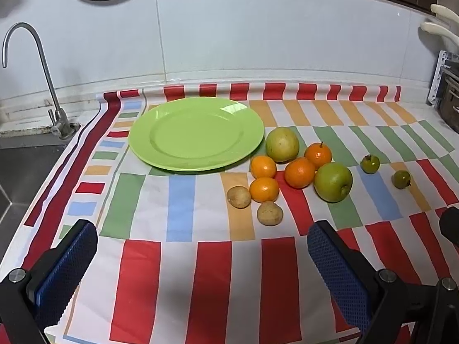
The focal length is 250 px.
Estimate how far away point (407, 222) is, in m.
0.239
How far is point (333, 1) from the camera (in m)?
0.409
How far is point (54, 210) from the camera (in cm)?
29.9
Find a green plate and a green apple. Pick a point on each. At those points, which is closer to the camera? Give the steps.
Green plate: pixel (199, 132), depth: about 42.6 cm
Green apple: pixel (332, 183), depth: about 26.8 cm
Compare the depths: 26.8 < 42.6
Closer to the camera: green apple
